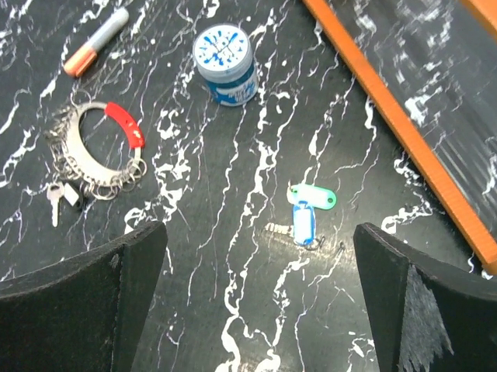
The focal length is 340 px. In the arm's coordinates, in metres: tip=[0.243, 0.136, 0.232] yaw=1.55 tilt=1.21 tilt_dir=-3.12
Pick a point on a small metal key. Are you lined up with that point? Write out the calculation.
Small metal key: pixel (54, 189)
Spot straight below the gripper: (292, 273)
Gap right in the image ≈ -0.287 m
Gap up in the image ≈ 0.104 m
Image right, in the arm's axes = (cos(yaw), sin(yaw)) = (cos(1.55), sin(1.55)) = (0.021, 1.000)
Image up, in the arm's axes = (-sin(yaw), cos(yaw)) = (-1.000, 0.021)
Move = gap right * image right + gap up * image up = -0.287 * (0.021, 1.000) + 0.104 * (-1.000, 0.021) = (-0.110, -0.285) m
Target = tip + move = (0.243, 0.136) + (-0.110, -0.285) = (0.133, -0.149) m
Distance to move = sqrt((-0.110)^2 + (-0.285)^2) = 0.305 m
Lined up (within 0.02 m)? 0.305 >= 0.02, so no
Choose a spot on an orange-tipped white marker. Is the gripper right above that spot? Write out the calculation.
Orange-tipped white marker: pixel (85, 56)
Spot straight below the gripper: (292, 273)
Gap right in the image ≈ -0.265 m
Gap up in the image ≈ 0.283 m
Image right, in the arm's axes = (cos(yaw), sin(yaw)) = (cos(1.55), sin(1.55)) = (0.021, 1.000)
Image up, in the arm's axes = (-sin(yaw), cos(yaw)) = (-1.000, 0.021)
Move = gap right * image right + gap up * image up = -0.265 * (0.021, 1.000) + 0.283 * (-1.000, 0.021) = (-0.289, -0.259) m
Target = tip + move = (0.243, 0.136) + (-0.289, -0.259) = (-0.046, -0.123) m
Distance to move = sqrt((-0.289)^2 + (-0.259)^2) = 0.388 m
Lined up (within 0.02 m)? 0.388 >= 0.02, so no
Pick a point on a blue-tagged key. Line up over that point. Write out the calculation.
Blue-tagged key: pixel (304, 212)
Spot straight below the gripper: (292, 273)
Gap right in the image ≈ 0.015 m
Gap up in the image ≈ 0.062 m
Image right, in the arm's axes = (cos(yaw), sin(yaw)) = (cos(1.55), sin(1.55)) = (0.021, 1.000)
Image up, in the arm's axes = (-sin(yaw), cos(yaw)) = (-1.000, 0.021)
Move = gap right * image right + gap up * image up = 0.015 * (0.021, 1.000) + 0.062 * (-1.000, 0.021) = (-0.062, 0.016) m
Target = tip + move = (0.243, 0.136) + (-0.062, 0.016) = (0.181, 0.152) m
Distance to move = sqrt((-0.062)^2 + 0.016^2) = 0.064 m
Already lined up (within 0.02 m)? 0.064 >= 0.02, so no
